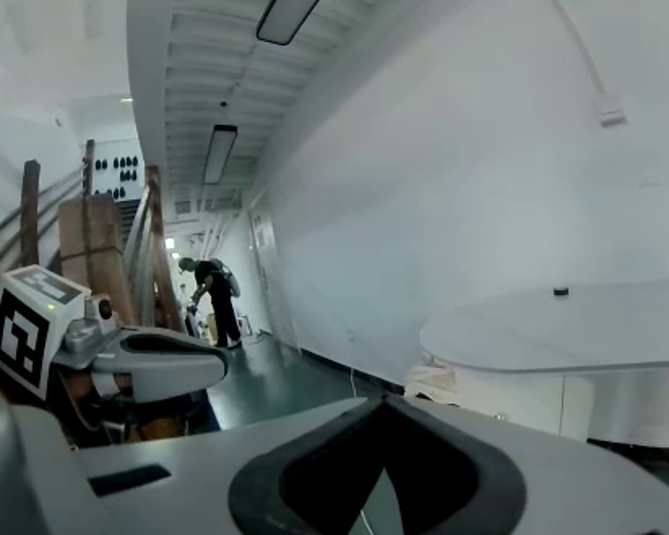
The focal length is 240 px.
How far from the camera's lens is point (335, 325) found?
6.937ft

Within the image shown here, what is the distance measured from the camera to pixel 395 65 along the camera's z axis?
1114 mm

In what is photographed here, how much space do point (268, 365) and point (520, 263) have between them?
2805mm

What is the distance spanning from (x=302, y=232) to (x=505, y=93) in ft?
6.298

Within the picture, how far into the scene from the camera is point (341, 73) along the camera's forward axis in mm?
1502

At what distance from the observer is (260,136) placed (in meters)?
2.690

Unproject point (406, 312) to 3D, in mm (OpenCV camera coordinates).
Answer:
(418, 264, 1371)

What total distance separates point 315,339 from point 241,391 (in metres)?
0.914

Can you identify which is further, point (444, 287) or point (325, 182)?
point (325, 182)

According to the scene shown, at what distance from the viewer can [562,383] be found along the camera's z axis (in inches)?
13.28

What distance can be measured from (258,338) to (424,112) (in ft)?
13.593

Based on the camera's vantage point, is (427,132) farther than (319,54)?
No

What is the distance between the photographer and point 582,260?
1.898 ft

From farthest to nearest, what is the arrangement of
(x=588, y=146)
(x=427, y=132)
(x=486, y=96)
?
(x=427, y=132), (x=486, y=96), (x=588, y=146)

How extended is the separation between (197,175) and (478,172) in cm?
358.4

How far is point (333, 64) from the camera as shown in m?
1.563

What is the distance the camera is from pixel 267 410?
181.1 cm

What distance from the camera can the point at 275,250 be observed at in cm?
306.2

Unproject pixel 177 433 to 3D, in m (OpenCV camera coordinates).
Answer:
(-1.013, 1.002, 1.262)

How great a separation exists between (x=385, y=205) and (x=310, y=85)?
1.393 metres

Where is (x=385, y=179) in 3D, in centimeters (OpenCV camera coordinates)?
(28.1, -51.0, 133.5)

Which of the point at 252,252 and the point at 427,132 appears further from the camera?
the point at 252,252

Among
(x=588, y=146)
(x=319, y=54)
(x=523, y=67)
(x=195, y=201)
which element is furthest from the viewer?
(x=195, y=201)
